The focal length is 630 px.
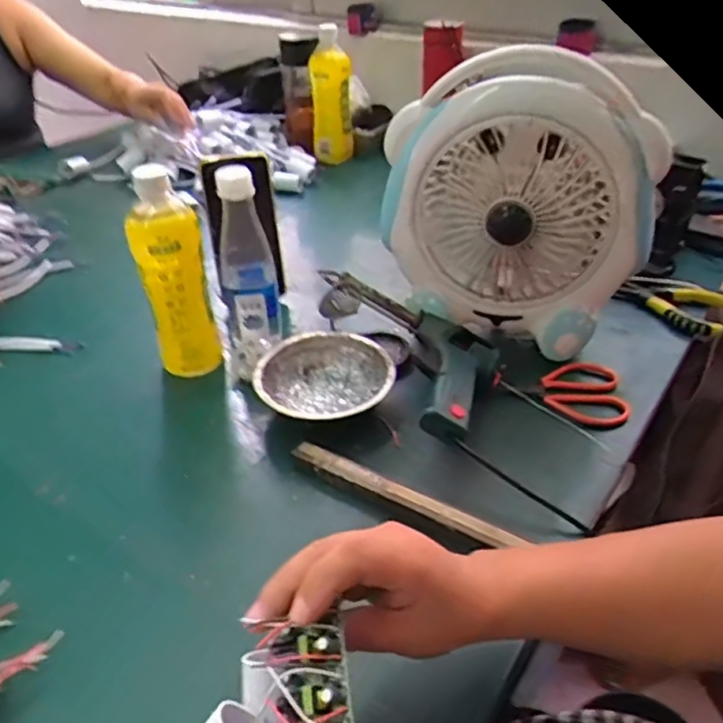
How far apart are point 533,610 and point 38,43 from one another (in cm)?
133.0

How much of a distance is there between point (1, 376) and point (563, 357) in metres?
0.578

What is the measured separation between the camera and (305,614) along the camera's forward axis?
28.5 cm

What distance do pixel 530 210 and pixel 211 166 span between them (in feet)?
1.091

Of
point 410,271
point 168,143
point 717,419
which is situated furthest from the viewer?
point 168,143

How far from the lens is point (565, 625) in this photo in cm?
35.0

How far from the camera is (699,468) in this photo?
102.7 cm

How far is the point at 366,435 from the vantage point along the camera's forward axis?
0.570 metres

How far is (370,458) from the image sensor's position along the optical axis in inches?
21.96

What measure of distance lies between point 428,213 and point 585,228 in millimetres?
148

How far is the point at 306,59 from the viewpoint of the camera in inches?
40.82

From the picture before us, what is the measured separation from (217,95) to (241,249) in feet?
2.656

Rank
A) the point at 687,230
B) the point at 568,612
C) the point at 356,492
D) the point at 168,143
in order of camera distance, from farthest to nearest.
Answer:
the point at 168,143 → the point at 687,230 → the point at 356,492 → the point at 568,612

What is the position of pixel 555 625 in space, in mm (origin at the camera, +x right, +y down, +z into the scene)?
(108, 147, 350)

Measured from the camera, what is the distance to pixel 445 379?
0.550 metres

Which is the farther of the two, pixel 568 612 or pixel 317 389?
pixel 317 389

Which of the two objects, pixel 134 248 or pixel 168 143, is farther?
pixel 168 143

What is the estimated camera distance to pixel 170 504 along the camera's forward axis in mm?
520

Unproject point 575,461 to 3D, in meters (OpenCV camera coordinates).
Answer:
(0.179, 0.084, 0.527)

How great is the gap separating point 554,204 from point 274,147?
639 millimetres

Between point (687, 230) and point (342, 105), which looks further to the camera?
point (342, 105)

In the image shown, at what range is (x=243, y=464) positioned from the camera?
1.805ft

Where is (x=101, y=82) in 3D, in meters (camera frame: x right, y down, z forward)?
(-0.489, -0.525, 1.181)
